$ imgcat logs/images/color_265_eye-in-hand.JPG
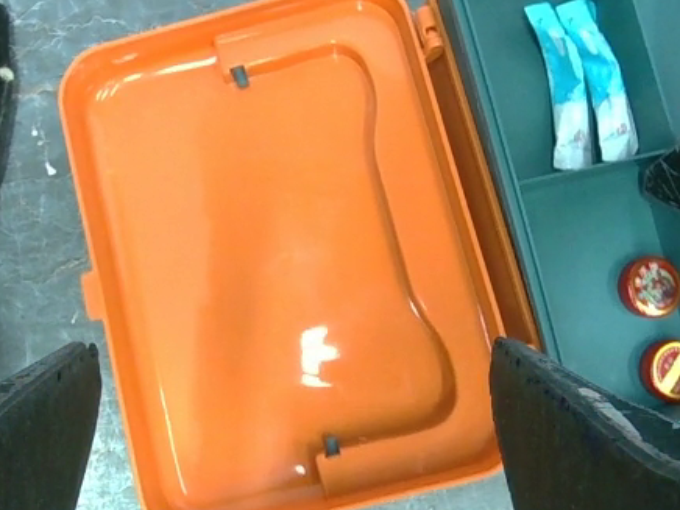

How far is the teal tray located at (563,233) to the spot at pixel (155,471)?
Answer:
About 198 millimetres
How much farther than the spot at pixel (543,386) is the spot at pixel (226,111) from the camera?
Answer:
About 190 millimetres
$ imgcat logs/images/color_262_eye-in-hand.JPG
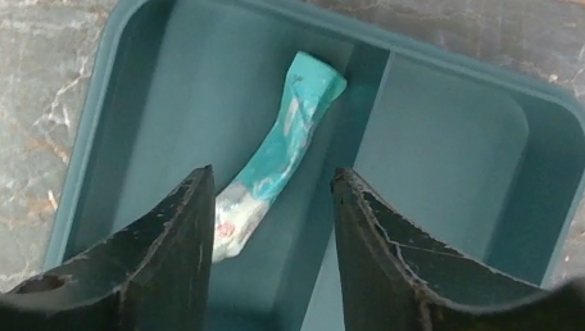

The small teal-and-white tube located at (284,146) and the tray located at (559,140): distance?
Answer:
About 94 millimetres
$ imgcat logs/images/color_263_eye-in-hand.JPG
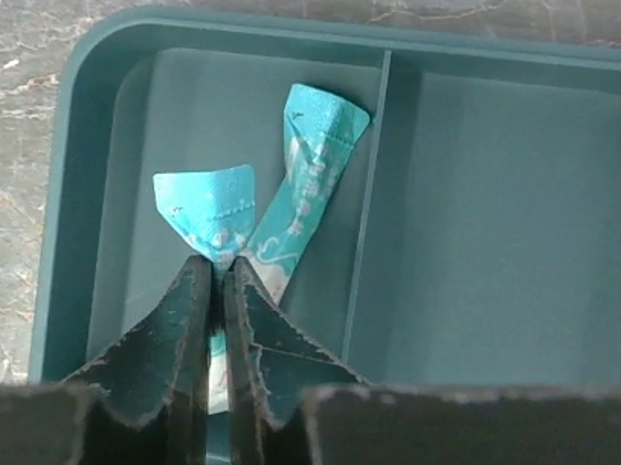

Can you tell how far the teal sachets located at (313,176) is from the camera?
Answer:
About 171 millimetres
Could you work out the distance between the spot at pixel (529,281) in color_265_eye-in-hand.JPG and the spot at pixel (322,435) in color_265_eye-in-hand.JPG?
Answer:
About 107 millimetres
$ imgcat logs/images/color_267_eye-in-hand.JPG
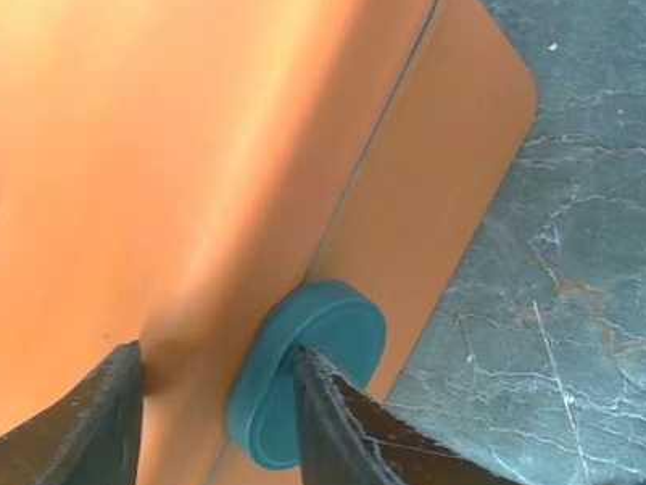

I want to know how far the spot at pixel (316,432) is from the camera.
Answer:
About 109 millimetres
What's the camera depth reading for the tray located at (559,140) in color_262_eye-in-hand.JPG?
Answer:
About 188 millimetres
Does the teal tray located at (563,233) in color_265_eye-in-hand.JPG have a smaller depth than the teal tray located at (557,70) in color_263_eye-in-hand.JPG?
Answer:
No
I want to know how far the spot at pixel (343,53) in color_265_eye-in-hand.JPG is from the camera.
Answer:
About 307 millimetres
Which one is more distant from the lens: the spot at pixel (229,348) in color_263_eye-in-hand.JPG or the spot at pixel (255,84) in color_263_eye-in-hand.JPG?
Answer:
The spot at pixel (255,84) in color_263_eye-in-hand.JPG
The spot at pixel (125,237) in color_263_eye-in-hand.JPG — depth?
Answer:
About 183 millimetres
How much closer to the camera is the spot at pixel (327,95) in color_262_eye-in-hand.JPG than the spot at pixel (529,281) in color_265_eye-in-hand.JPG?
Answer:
83 millimetres
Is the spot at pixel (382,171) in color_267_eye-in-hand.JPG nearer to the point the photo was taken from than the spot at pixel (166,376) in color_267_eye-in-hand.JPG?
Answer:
No
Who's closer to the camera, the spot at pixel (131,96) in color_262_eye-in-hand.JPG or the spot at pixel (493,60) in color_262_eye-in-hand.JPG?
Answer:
The spot at pixel (131,96) in color_262_eye-in-hand.JPG
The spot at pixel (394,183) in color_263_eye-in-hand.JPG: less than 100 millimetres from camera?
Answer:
No
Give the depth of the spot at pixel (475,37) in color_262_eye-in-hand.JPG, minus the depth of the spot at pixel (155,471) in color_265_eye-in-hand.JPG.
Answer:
-80 millimetres
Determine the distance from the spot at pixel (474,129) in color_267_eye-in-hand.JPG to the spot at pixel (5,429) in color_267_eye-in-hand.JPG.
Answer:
About 159 millimetres
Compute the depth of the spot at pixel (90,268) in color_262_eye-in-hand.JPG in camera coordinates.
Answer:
About 82 millimetres
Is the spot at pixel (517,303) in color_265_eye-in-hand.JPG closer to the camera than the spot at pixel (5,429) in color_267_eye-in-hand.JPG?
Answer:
No
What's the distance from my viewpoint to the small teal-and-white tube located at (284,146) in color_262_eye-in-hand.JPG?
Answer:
About 175 millimetres
